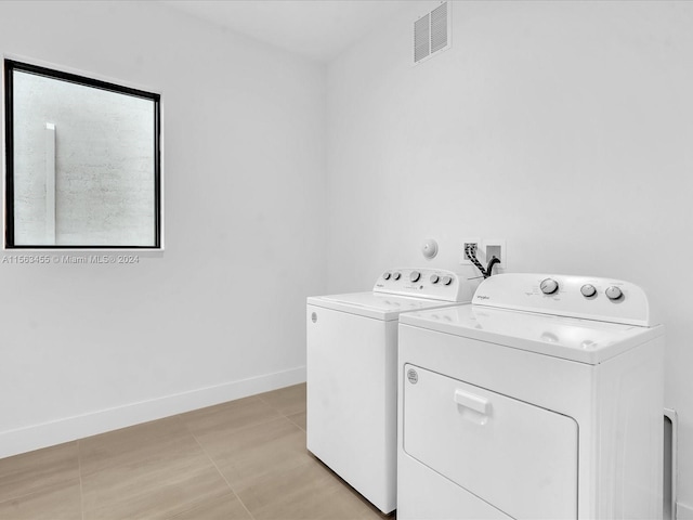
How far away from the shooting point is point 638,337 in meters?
1.05

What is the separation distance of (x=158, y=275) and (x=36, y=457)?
41.2 inches

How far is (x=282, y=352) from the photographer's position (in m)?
2.83

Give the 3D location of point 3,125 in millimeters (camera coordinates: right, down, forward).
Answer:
(-1661, -654, 1858)

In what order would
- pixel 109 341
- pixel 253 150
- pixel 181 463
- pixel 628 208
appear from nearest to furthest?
pixel 628 208
pixel 181 463
pixel 109 341
pixel 253 150

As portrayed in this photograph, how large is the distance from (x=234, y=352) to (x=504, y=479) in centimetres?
196

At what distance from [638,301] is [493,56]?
1.31 metres

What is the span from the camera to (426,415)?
1.26m

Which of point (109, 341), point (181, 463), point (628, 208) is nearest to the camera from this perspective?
point (628, 208)

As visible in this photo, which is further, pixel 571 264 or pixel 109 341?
pixel 109 341

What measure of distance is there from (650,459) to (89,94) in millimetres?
2956

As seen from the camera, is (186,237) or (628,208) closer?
(628,208)

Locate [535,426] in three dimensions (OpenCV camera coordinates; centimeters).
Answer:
(48, 42, 97)

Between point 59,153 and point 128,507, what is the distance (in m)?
1.75

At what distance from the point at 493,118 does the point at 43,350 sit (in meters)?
2.55

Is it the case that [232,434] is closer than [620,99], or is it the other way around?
[620,99]

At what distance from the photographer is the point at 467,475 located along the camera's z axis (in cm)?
114

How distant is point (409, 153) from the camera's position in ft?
7.57

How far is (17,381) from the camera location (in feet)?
6.26

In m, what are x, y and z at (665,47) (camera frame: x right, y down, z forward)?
(1.12, -0.74, 1.34)

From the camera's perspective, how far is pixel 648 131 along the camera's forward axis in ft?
4.55

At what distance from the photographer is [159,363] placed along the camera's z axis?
233cm

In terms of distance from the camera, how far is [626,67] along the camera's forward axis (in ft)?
4.70
